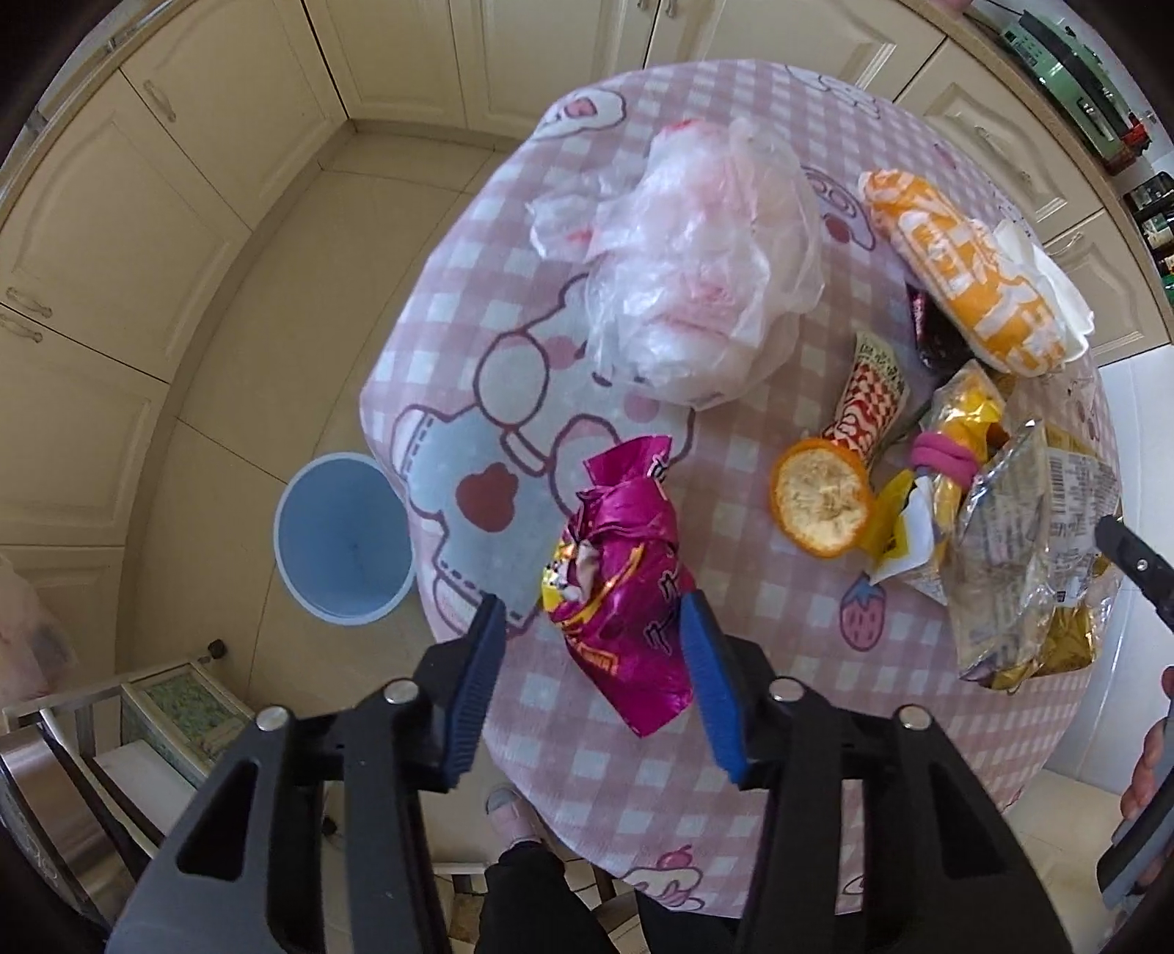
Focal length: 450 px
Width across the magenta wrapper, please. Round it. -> ~4cm
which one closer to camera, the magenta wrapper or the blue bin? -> the magenta wrapper
